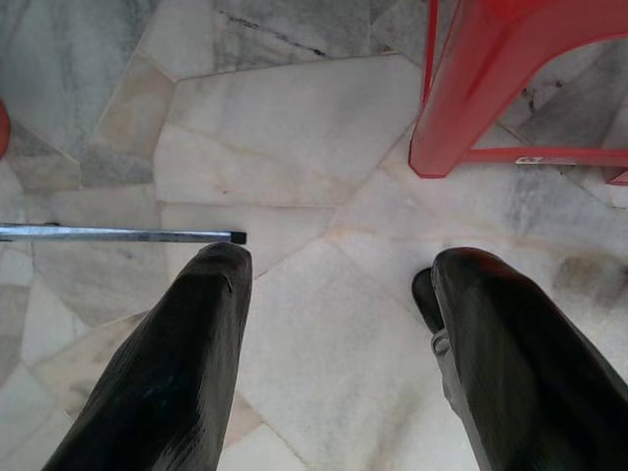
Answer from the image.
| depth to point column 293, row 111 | 69.7 centimetres |
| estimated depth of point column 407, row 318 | 65.2 centimetres |
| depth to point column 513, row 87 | 32.2 centimetres |
